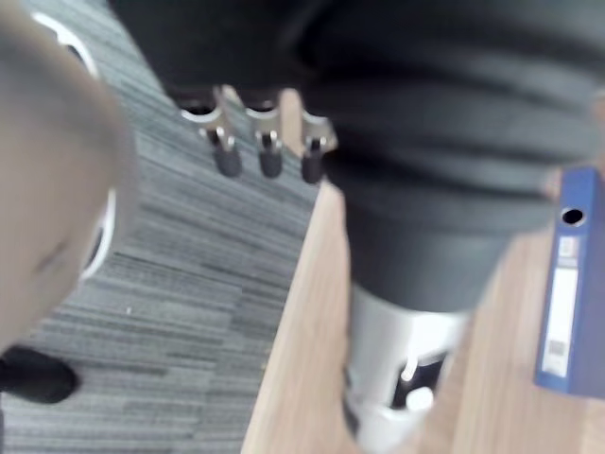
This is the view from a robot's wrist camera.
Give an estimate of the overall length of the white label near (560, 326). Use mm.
135 mm
